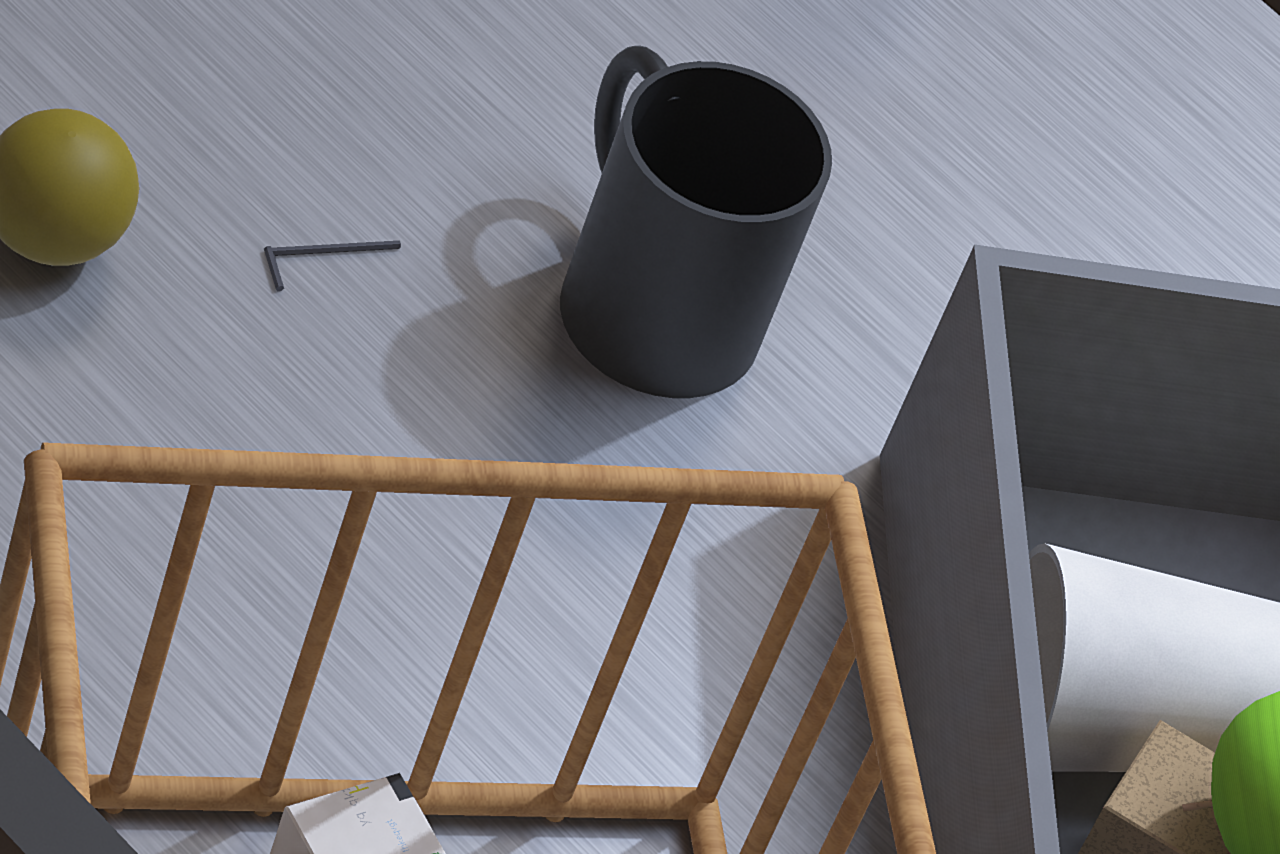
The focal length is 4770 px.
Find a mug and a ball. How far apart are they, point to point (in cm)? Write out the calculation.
Mug: pixel (674, 257), depth ≈ 170.9 cm
Ball: pixel (64, 187), depth ≈ 169.1 cm
Difference in the image plane ≈ 21.8 cm
Depth difference = 170.9 − 169.1 = 1.8 cm
Total distance = √(difference in the image plane² + depth difference²) = √(21.8² + 1.8²) = 21.9 cm
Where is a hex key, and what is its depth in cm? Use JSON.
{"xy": [320, 249], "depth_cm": 176.6}
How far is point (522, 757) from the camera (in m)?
1.644
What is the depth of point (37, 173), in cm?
169.1
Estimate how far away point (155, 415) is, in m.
1.700
